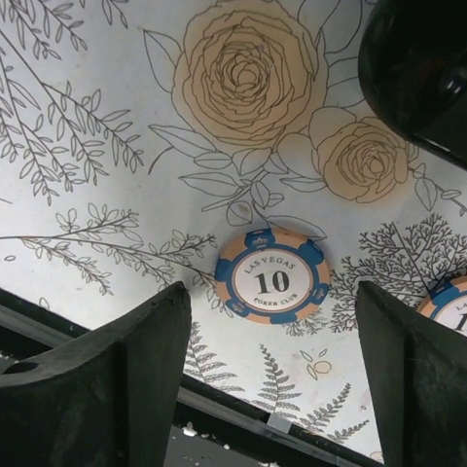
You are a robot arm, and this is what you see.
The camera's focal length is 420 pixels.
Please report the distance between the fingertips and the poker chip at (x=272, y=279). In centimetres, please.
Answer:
0.5 cm
